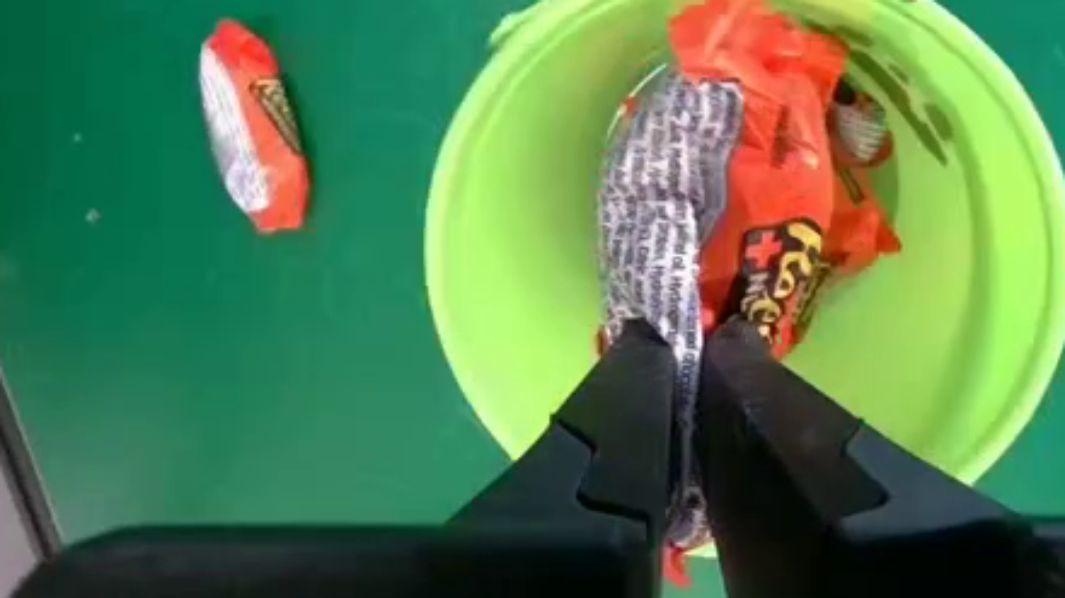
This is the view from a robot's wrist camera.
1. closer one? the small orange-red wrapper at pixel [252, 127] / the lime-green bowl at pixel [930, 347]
lime-green bowl
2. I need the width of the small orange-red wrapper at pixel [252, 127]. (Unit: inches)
1.3
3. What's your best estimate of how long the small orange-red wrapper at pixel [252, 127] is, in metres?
0.083
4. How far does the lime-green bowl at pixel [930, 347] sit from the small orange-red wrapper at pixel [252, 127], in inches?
10.0
